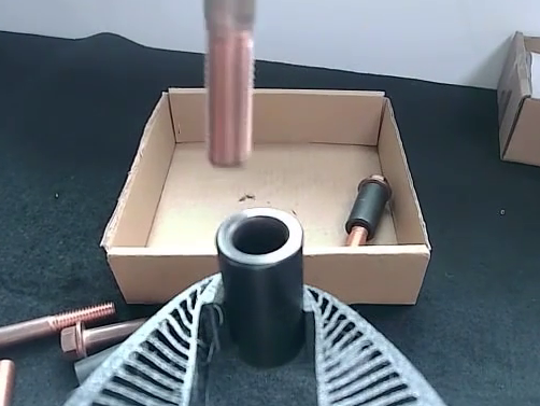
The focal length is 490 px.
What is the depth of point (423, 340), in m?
0.248
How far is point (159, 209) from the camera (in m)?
0.314
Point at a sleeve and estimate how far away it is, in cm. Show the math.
Position in the image: (260, 327)
Edges: (223, 289), (303, 287)
Size in pixels = sqrt((303 - 223)^2 + (289 - 287)^2) = 80 px
Real size: about 1.9 cm
Distance from the camera = focal length * real size / size in pixels = 490 * 1.9 / 80 = 11.6 cm
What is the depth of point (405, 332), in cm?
25.2
